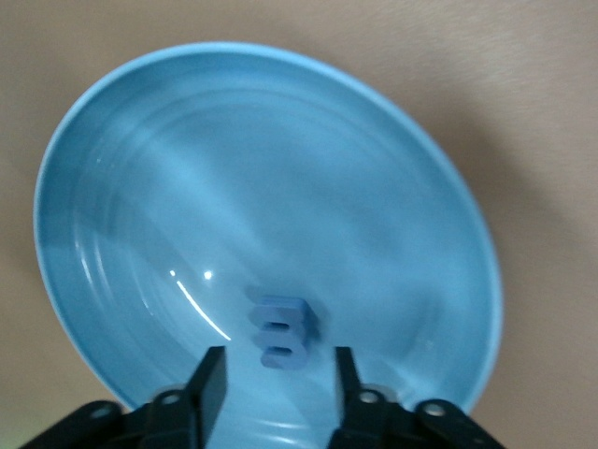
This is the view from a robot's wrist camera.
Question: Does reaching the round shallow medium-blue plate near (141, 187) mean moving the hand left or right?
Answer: left

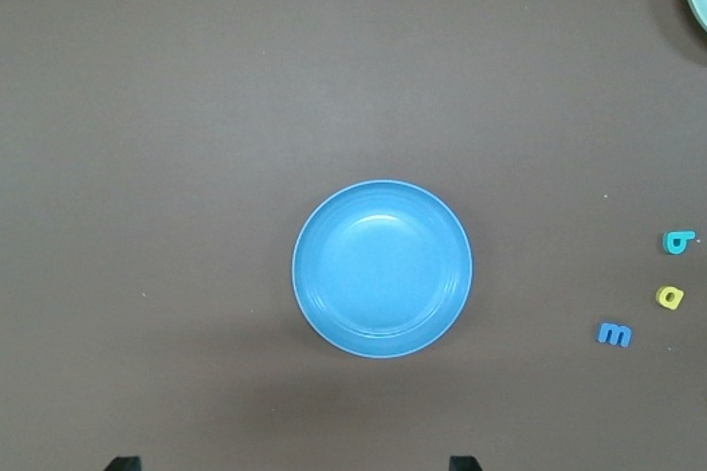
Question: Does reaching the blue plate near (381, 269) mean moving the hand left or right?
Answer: right

